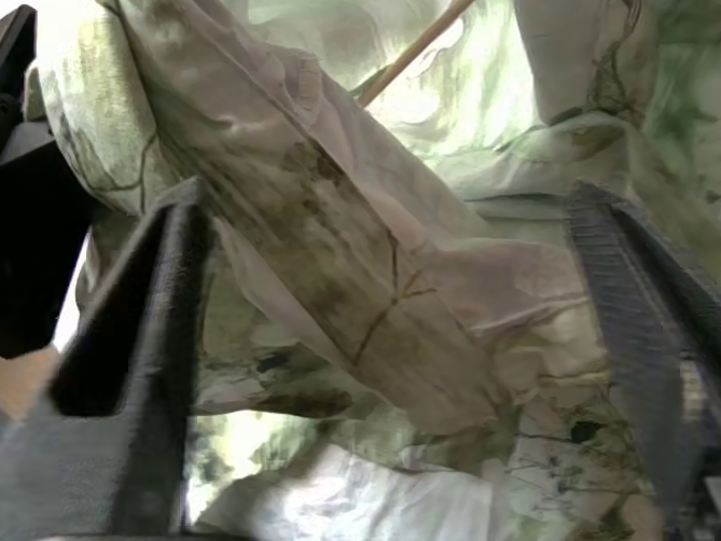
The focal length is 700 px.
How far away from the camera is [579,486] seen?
0.477 m

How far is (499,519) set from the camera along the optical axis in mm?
494

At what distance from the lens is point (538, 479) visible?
49.0 centimetres

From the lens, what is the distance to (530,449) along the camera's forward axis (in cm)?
49.5

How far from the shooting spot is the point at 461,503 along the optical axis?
0.505 m

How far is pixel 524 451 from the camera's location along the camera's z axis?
19.57 inches
